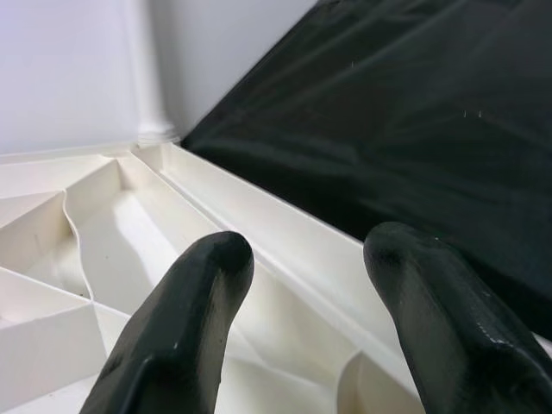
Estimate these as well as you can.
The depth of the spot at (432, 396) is 6.7 cm.
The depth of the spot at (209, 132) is 53.5 cm.
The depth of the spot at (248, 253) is 9.7 cm.
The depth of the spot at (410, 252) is 7.8 cm.
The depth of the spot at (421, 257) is 7.4 cm.
